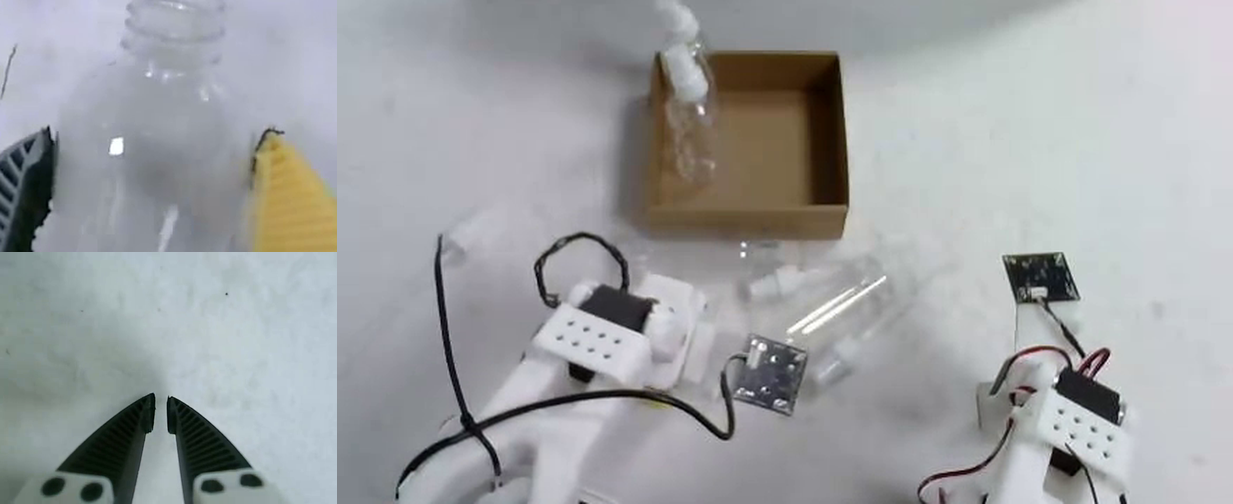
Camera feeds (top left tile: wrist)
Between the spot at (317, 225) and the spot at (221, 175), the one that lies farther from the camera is the spot at (221, 175).
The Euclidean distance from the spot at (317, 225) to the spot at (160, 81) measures 5.0 centimetres.
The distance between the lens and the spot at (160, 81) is 13.1 centimetres.
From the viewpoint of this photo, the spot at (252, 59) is 13.3 centimetres away.
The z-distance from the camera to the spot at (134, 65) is 13.3 centimetres.
